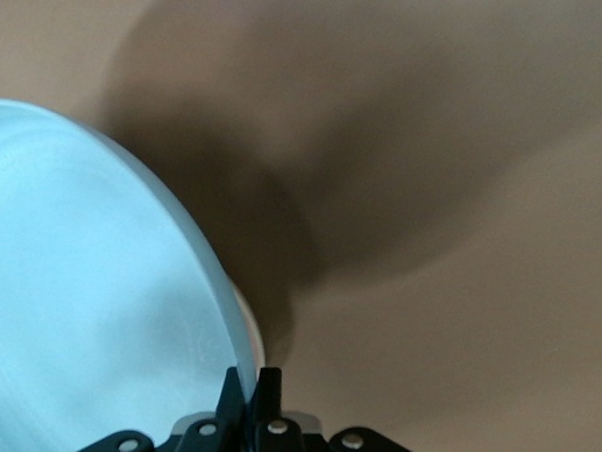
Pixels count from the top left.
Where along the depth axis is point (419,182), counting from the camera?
It's about 0.238 m away.
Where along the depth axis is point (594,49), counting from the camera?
It's about 0.193 m away.
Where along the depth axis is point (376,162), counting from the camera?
It's about 0.238 m away.
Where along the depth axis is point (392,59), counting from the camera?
It's about 0.212 m away.
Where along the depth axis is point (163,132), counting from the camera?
It's about 0.258 m away.
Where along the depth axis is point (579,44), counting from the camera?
It's about 0.193 m away.
